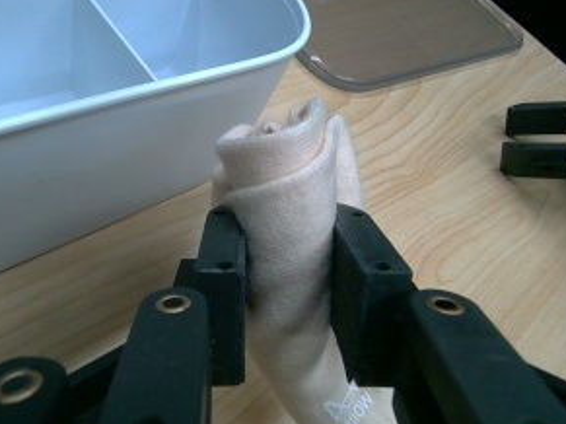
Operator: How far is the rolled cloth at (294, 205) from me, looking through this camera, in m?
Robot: The depth is 0.086 m.
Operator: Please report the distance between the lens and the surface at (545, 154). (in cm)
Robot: 28.2 cm or so.
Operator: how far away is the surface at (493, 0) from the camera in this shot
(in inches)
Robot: Maybe 21.2 in.
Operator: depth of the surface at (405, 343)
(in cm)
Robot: 7.5 cm, roughly.
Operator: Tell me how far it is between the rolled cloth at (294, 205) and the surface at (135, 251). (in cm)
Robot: Roughly 9.9 cm.
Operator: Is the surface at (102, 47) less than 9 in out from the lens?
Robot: yep
